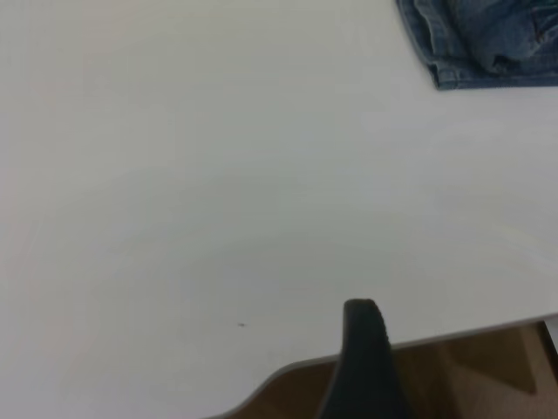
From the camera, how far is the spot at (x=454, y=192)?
41.9 centimeters.
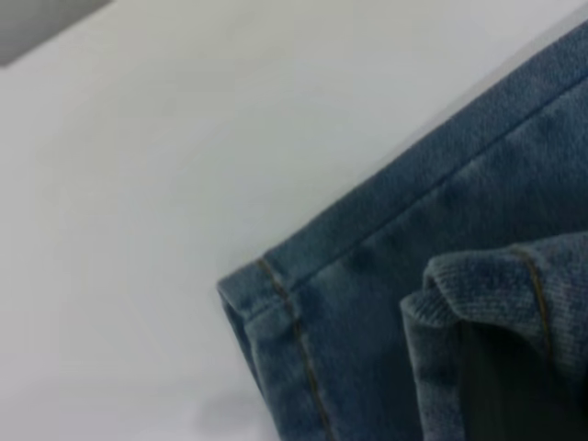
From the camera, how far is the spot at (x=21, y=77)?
21.2 centimeters.
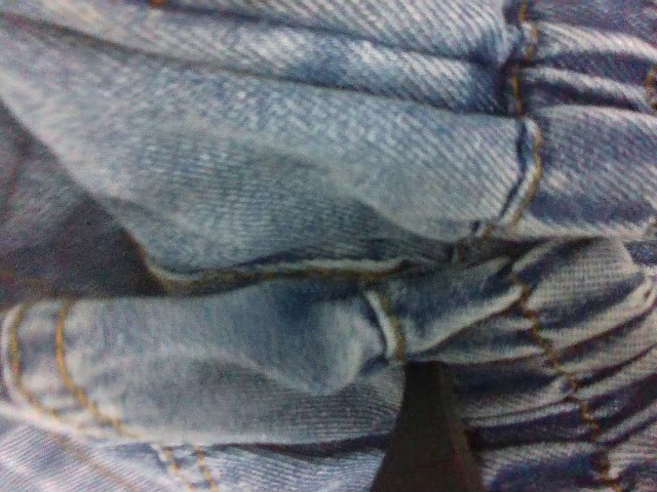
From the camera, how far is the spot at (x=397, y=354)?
10.0 centimeters.
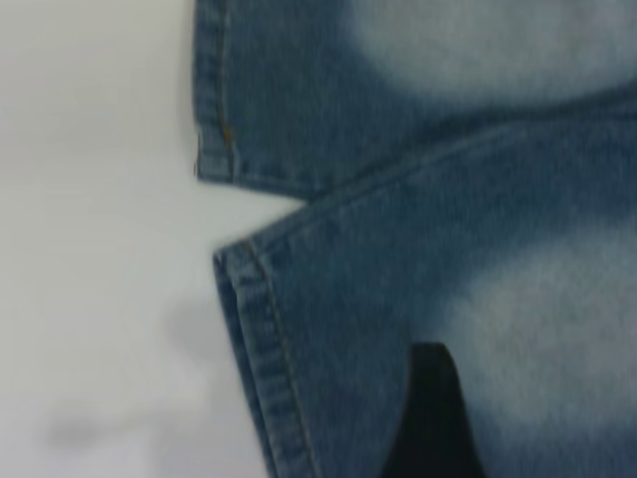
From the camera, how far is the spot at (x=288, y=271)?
28.6 centimeters.
